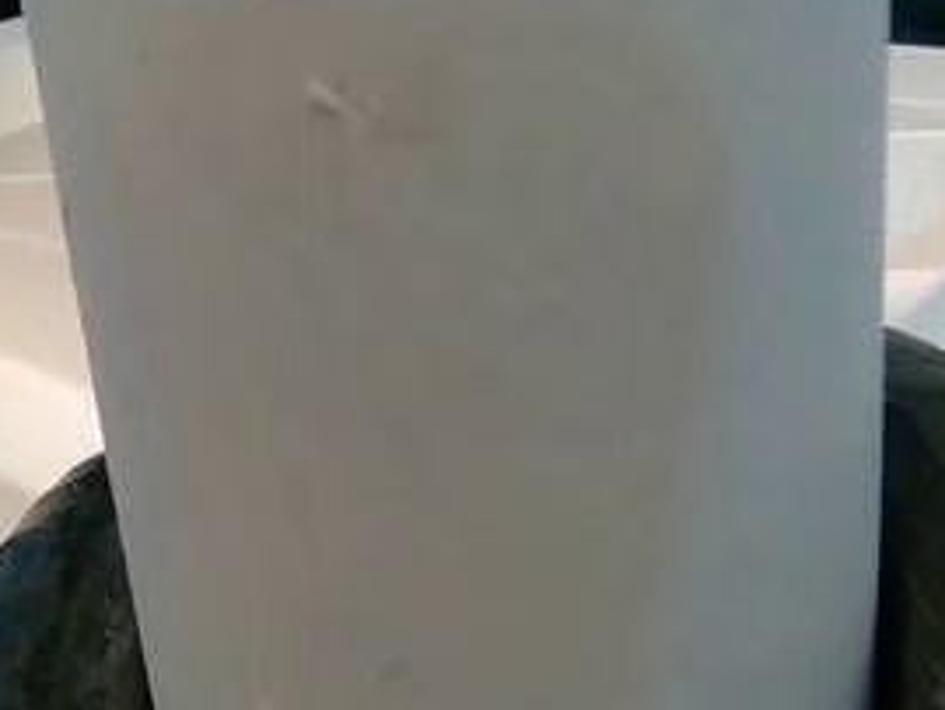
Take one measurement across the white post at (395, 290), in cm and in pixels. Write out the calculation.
Real size ~ 3.5 cm
Edges: (82, 290), (876, 290)
Size in pixels = 876 - 82 = 794 px
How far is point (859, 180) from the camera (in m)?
0.060
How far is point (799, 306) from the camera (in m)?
0.059
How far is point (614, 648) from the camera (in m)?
0.058
